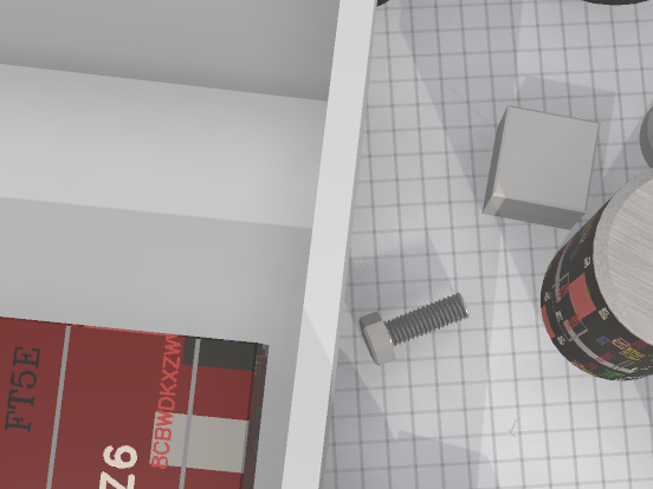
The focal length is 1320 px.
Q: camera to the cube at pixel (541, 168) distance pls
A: Around 52.9 cm.
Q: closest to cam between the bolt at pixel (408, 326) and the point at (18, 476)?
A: The point at (18, 476).
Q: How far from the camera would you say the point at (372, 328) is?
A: Around 53.7 cm.
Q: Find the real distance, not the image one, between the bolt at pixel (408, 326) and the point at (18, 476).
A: Around 17.2 cm.
